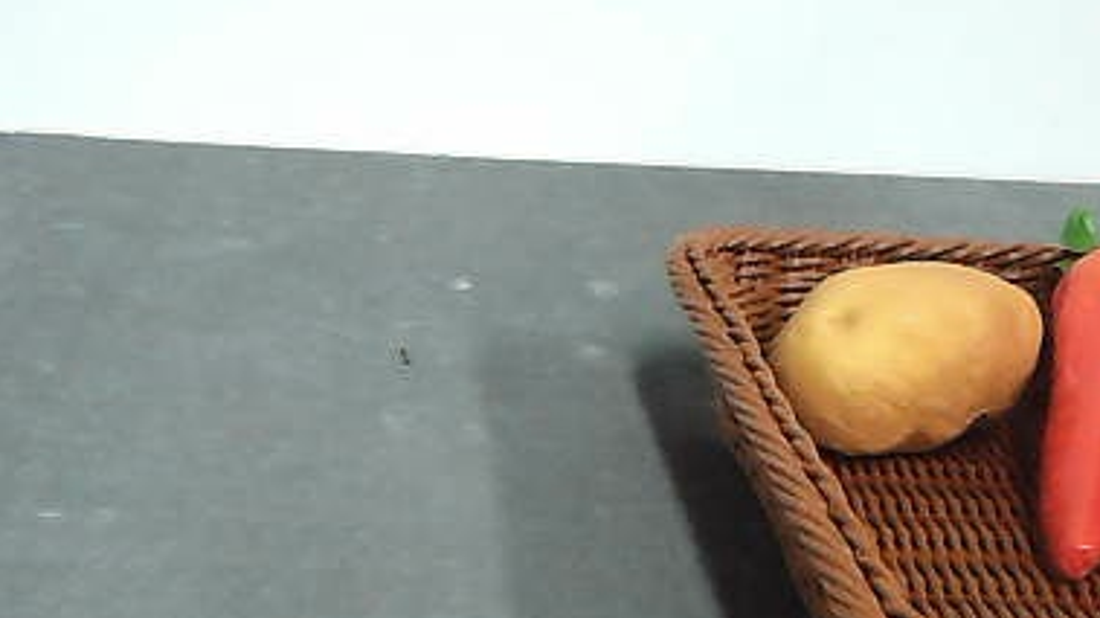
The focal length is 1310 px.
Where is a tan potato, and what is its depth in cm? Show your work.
Location: (904, 352)
Endpoints: (900, 262), (913, 450)
Size in the image = sqrt((913 - 900)**2 + (450 - 262)**2) = 188 px
Physical size ~ 6.1 cm
Depth = focal length * physical size / size in the image = 1310 * 6.1 / 188 = 42.5 cm
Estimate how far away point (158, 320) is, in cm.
52.5
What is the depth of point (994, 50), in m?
0.742
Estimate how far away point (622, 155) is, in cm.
76.1
